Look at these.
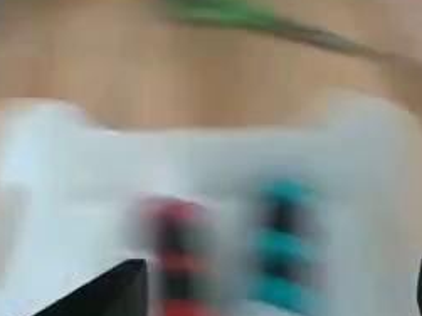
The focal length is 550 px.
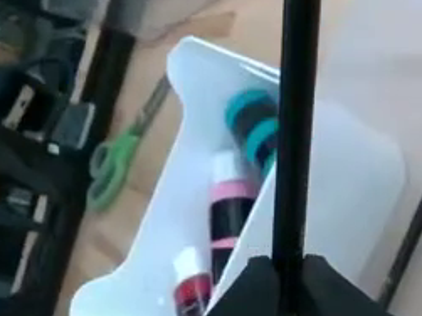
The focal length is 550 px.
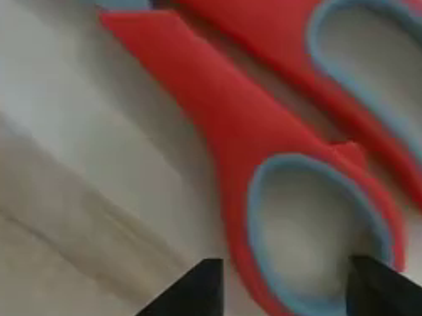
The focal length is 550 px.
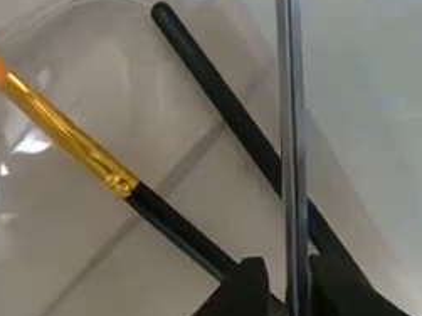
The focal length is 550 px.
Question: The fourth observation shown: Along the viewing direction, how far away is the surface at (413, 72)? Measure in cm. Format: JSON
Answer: {"answer_cm": 9.9}

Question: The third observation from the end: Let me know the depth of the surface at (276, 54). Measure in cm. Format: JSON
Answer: {"answer_cm": 38.4}

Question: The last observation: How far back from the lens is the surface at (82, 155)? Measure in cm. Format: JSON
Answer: {"answer_cm": 12.6}

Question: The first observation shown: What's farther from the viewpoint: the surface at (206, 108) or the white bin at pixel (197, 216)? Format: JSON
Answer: {"answer": "surface at (206, 108)"}

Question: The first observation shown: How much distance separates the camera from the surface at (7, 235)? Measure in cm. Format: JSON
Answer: {"answer_cm": 26.6}

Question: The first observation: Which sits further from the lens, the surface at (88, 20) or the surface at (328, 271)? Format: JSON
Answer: {"answer": "surface at (88, 20)"}

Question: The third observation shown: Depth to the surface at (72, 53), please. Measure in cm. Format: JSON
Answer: {"answer_cm": 12.6}

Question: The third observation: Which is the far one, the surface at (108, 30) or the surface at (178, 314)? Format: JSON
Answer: {"answer": "surface at (108, 30)"}

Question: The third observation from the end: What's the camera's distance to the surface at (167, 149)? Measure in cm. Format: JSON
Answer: {"answer_cm": 48.3}

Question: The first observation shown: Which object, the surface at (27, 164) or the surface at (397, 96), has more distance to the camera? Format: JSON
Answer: {"answer": "surface at (397, 96)"}

